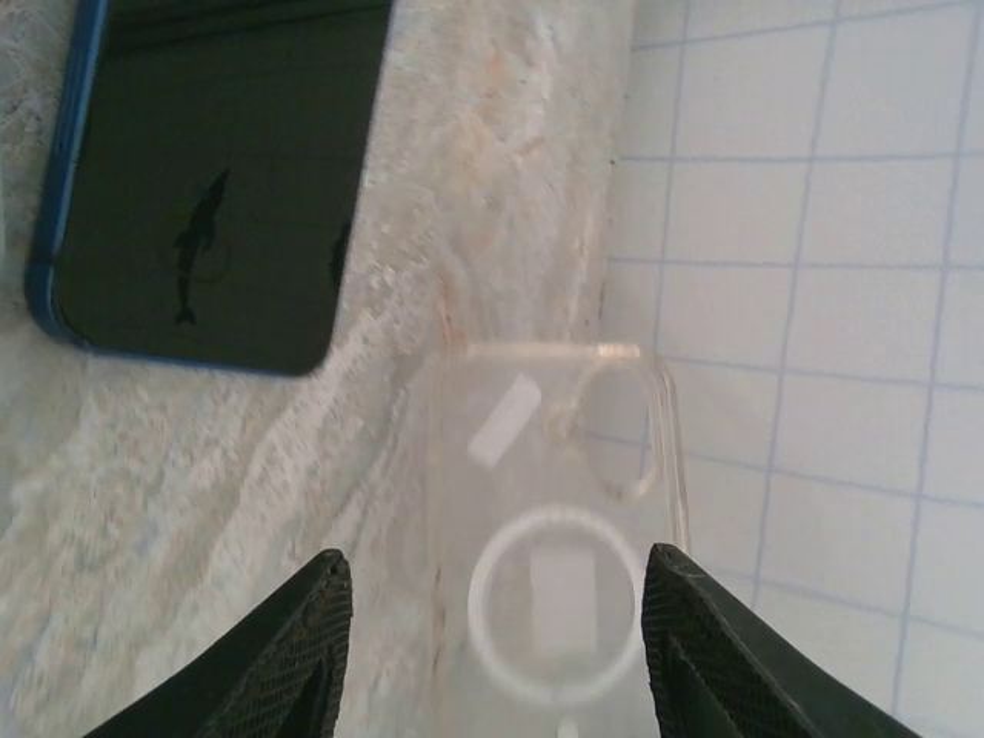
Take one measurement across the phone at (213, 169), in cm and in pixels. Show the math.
Real size ~ 7.2 cm
Edge pixels: (52, 138), (358, 198)
Size in pixels = sqrt((358 - 52)**2 + (198 - 138)**2) = 312 px
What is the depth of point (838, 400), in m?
0.396
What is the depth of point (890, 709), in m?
0.381
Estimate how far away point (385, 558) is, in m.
0.209
